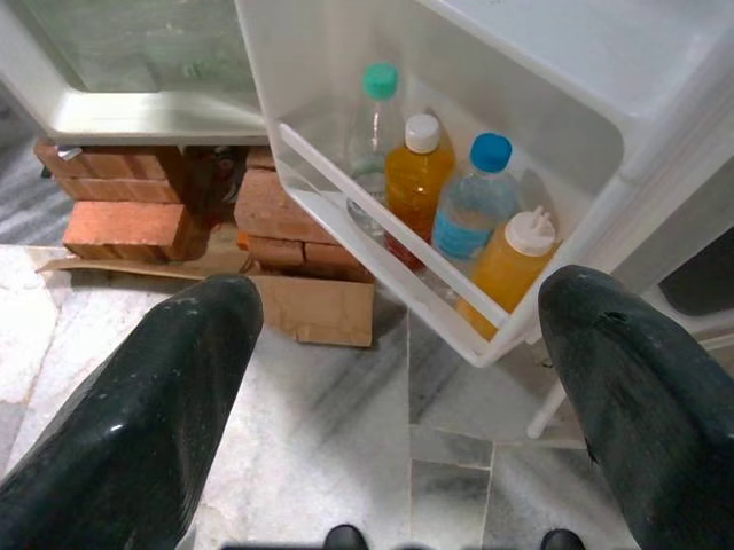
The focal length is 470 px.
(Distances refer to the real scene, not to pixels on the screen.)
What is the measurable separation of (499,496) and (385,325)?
324mm

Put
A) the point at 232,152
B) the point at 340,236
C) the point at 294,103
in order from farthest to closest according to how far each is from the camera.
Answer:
the point at 232,152
the point at 340,236
the point at 294,103

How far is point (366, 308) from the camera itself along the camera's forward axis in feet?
2.559

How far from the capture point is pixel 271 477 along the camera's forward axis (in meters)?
0.708

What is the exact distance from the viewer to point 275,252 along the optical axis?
2.548ft

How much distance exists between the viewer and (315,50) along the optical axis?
436 mm

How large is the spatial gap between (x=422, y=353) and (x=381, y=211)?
0.427 meters

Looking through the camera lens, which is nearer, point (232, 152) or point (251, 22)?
point (251, 22)

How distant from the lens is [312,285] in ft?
2.563

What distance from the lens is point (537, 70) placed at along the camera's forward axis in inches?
8.92

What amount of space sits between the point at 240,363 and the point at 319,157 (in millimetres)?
405

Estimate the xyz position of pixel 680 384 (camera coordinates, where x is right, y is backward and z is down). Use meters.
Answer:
(0.040, -0.060, 0.015)

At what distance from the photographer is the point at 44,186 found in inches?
37.65

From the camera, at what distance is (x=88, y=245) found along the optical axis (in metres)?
0.829

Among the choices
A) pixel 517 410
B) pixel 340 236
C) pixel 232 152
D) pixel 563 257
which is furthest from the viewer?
pixel 232 152

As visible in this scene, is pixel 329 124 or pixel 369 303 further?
pixel 369 303

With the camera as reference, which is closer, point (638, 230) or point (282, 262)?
point (638, 230)

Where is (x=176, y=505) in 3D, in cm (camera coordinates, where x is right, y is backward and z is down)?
(-2.8, -6.6, 3.3)

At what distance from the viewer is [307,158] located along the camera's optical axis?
0.496 meters

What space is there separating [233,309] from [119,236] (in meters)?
0.861

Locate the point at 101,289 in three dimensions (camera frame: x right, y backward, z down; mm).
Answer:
(-504, -856, 29)

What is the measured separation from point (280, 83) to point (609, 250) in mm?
348

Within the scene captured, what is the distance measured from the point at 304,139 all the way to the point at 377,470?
50.4 centimetres
